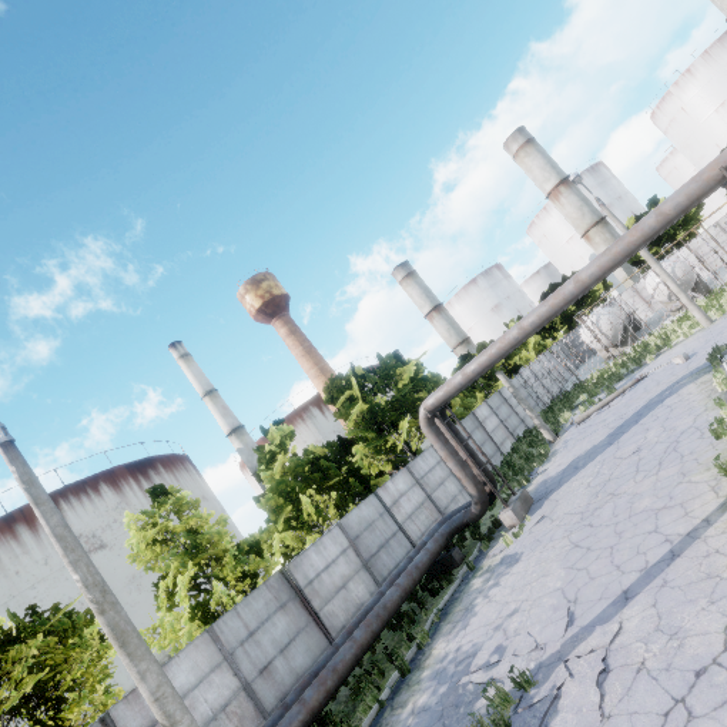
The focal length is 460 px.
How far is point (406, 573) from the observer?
13.9m

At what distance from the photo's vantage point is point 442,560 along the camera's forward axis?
15730 mm

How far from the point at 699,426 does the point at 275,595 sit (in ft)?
44.0

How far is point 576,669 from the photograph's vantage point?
663 cm

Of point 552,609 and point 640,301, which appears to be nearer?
point 552,609

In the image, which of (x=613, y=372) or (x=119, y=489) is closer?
(x=613, y=372)

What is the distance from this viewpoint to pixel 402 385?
27.1 metres

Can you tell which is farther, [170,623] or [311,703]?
[170,623]

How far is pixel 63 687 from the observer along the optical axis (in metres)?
12.2

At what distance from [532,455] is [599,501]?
10786 millimetres

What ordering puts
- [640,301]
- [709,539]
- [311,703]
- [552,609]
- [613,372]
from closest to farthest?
[709,539] → [552,609] → [311,703] → [613,372] → [640,301]

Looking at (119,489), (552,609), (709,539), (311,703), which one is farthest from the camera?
(119,489)

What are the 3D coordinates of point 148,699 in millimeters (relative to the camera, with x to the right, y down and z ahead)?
(-3324, 5241, 6923)

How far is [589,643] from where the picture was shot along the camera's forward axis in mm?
6964

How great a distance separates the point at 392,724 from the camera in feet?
29.4

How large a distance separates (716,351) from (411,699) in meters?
16.2

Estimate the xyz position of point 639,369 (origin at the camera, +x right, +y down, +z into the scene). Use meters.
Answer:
(15.68, 0.42, 25.09)

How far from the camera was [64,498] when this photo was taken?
225 ft

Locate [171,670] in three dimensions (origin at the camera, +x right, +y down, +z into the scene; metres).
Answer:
(-4.85, 7.84, 11.33)

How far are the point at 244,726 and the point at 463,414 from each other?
1034 inches

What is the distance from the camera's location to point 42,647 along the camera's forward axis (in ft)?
39.6

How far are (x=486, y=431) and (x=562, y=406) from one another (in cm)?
720

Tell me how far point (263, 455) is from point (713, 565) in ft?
75.2
